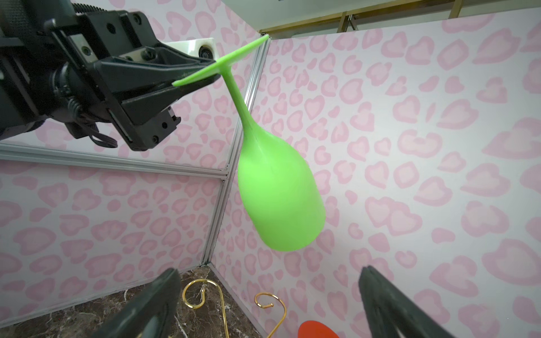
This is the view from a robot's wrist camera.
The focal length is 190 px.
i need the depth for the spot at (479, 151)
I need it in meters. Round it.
approximately 0.38 meters
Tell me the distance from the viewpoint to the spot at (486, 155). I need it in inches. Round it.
approximately 15 inches
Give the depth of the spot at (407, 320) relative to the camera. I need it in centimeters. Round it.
approximately 6 centimeters
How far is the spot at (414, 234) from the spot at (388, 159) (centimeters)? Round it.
approximately 17 centimeters
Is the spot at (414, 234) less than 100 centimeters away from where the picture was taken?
yes
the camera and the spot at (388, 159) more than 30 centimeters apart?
yes
